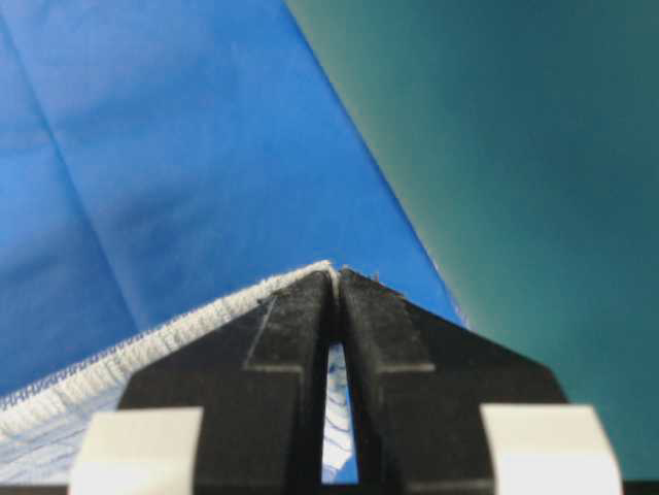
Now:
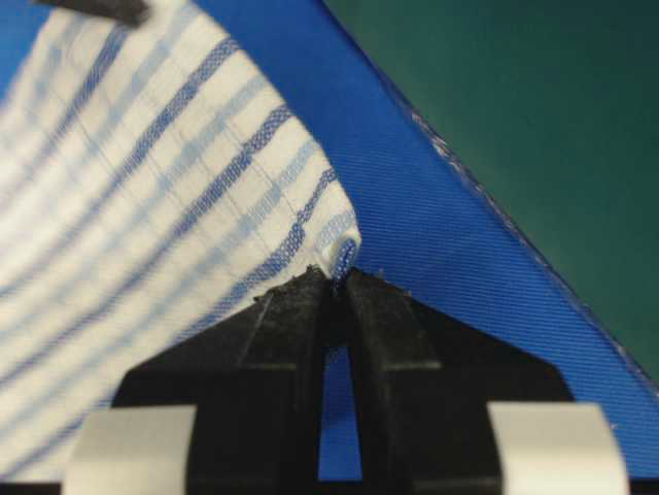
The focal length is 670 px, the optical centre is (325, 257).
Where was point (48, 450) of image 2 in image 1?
out of view
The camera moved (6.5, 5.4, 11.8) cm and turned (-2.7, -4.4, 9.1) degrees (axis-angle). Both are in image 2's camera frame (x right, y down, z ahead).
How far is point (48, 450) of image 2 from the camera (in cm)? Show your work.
Same point in image 1: out of view, so can't triangulate
Depth by eye ≈ 21.1 cm
